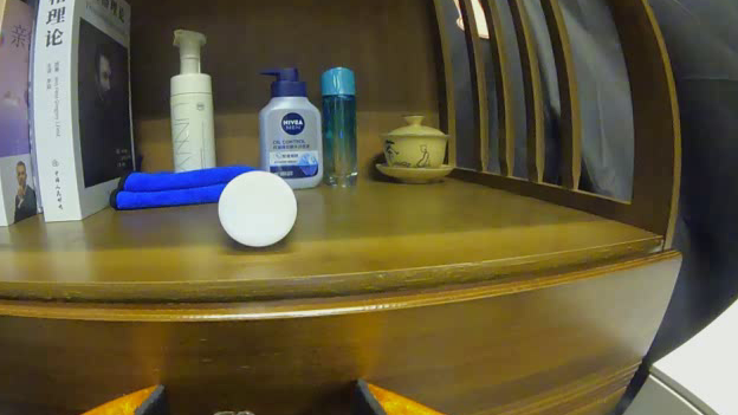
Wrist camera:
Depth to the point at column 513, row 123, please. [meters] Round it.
0.38
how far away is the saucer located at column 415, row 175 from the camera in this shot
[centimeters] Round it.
42
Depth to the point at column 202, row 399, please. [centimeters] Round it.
12
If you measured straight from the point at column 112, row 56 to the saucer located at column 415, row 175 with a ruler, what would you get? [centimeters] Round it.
35
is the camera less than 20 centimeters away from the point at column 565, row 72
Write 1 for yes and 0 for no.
0
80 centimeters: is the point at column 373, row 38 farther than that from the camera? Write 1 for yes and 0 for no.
0
